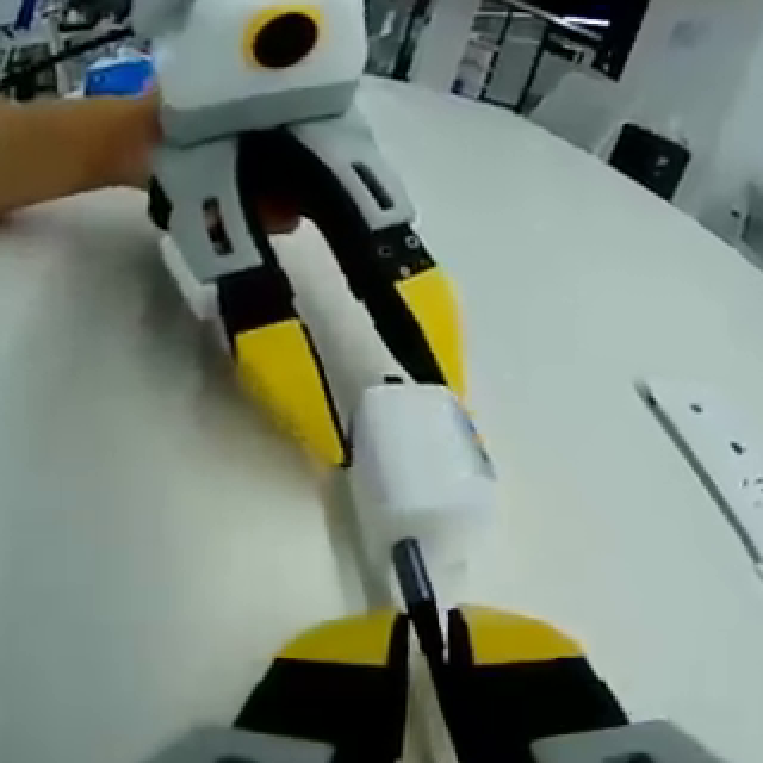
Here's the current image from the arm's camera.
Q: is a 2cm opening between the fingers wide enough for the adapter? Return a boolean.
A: false
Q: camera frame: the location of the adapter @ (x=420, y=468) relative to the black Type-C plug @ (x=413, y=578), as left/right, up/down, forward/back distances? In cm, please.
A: 0.2cm right, 2.9cm up, 0.9cm forward
